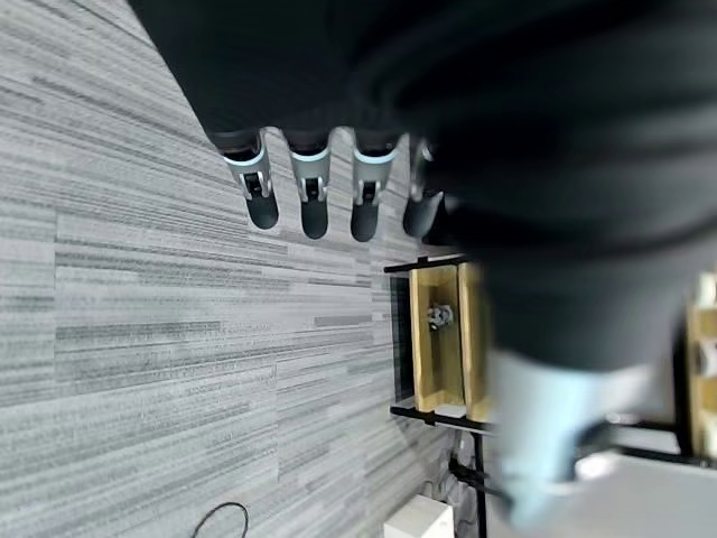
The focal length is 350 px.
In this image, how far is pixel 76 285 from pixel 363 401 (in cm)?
85.4

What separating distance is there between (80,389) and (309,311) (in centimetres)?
52.8

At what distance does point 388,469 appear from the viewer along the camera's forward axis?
1.276m

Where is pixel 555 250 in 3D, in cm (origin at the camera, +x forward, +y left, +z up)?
(7.4, -3.9, 0.8)

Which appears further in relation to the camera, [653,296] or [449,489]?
[449,489]

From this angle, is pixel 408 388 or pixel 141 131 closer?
pixel 141 131

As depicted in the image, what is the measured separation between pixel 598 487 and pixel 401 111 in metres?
2.144

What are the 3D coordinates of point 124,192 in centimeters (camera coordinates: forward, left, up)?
(60.8, 42.2, 16.9)

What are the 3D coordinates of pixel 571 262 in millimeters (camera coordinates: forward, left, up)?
(76, -44, 6)

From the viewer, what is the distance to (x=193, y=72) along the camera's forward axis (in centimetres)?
6.5

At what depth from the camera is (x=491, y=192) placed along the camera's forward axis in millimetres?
69

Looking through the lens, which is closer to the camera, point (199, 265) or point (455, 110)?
point (455, 110)

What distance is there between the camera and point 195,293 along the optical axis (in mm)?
711

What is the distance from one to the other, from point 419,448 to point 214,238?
1206mm

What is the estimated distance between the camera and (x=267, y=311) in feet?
2.829

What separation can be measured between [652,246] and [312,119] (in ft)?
0.241

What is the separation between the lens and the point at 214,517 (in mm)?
731

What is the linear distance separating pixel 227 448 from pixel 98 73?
0.742 metres

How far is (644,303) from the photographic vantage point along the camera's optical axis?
0.075 m

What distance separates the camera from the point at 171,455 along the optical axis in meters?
0.665

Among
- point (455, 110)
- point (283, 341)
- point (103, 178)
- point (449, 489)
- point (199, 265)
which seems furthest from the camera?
point (449, 489)

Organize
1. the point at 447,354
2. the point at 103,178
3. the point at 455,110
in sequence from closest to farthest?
the point at 455,110
the point at 103,178
the point at 447,354

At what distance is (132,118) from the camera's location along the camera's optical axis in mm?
619
